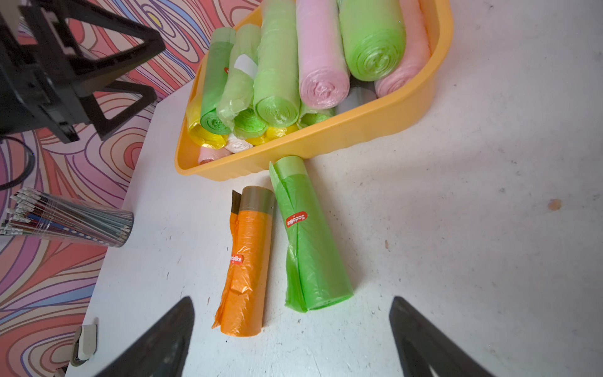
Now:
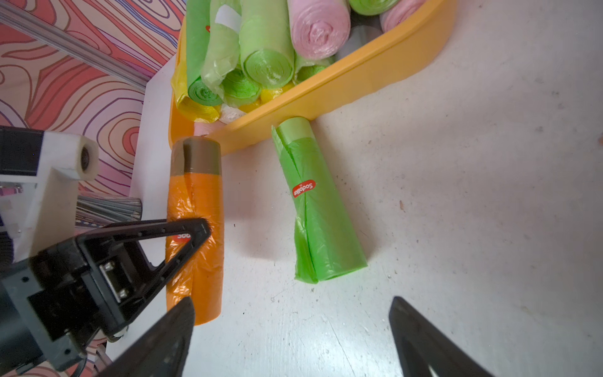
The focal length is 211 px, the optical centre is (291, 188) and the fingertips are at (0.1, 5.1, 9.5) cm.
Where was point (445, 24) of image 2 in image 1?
[425, 96]
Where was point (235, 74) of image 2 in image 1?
[246, 111]
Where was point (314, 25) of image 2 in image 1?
[319, 83]
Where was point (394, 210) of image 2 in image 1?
[380, 248]
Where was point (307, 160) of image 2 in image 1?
[301, 194]
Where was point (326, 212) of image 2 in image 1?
[317, 243]
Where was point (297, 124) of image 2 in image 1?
[293, 162]
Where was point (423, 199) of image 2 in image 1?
[406, 240]
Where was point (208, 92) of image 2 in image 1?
[218, 122]
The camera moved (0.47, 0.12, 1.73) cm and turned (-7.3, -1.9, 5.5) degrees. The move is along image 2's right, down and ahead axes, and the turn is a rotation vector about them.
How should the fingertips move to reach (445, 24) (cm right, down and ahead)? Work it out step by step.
Same point in image 1: (425, 96)
Lens distortion: small, but non-square pixels can throw off triangulation
Depth by eye ≈ 14.3 cm
Right of the camera ≈ 10.5 cm
Down from the camera ≈ -10.4 cm
From the fingertips = (right, down, depth) − fingertips = (10.5, -10.4, 14.3) − (0.1, 5.1, 9.5) = (10.4, -15.5, 4.8) cm
Would the fingertips close on that exact spot? no
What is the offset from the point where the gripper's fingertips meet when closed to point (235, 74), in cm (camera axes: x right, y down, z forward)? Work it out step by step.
Same point in image 1: (246, 111)
Lens distortion: small, but non-square pixels can throw off triangulation
Depth by eye ≈ 22.4 cm
Right of the camera ≈ -5.9 cm
Down from the camera ≈ -11.2 cm
From the fingertips = (right, down, depth) − fingertips = (-5.9, -11.2, 22.4) − (0.1, 5.1, 9.5) = (-6.0, -16.3, 12.9) cm
Would the fingertips close on that exact spot? no
